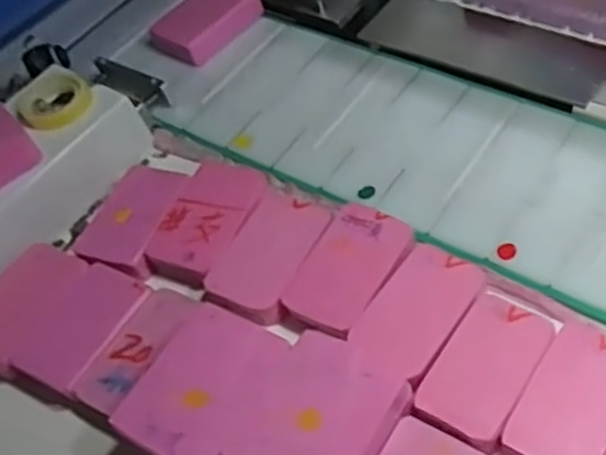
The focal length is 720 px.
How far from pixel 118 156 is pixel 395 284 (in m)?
0.211

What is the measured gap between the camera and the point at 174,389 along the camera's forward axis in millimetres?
346

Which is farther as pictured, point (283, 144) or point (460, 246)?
point (283, 144)

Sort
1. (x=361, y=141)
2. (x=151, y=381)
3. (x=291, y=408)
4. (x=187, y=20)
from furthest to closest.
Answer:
(x=187, y=20) > (x=361, y=141) > (x=151, y=381) > (x=291, y=408)

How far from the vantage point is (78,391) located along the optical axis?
38.9cm

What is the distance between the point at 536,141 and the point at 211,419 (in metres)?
0.239

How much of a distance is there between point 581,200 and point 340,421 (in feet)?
0.597

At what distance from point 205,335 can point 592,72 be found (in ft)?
0.957

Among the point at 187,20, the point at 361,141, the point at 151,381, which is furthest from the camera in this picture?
the point at 187,20

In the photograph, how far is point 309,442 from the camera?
0.311m

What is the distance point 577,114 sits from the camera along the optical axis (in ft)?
1.391

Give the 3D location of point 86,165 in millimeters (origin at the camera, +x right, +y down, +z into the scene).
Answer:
(-125, -37, 473)

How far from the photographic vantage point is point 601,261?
1.157 ft

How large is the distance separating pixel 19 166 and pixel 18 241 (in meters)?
0.043

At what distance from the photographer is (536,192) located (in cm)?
38.9

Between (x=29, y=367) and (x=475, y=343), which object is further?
(x=29, y=367)

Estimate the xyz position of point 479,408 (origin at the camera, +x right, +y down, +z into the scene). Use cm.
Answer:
(8.1, 8.3, 31.8)

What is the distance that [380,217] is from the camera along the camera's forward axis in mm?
394

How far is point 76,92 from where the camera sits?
47.7 centimetres

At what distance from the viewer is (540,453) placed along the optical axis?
0.297 meters

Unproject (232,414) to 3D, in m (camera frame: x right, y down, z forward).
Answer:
(-0.029, 0.083, 0.330)

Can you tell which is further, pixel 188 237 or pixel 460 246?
pixel 188 237

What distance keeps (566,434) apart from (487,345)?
0.188 ft
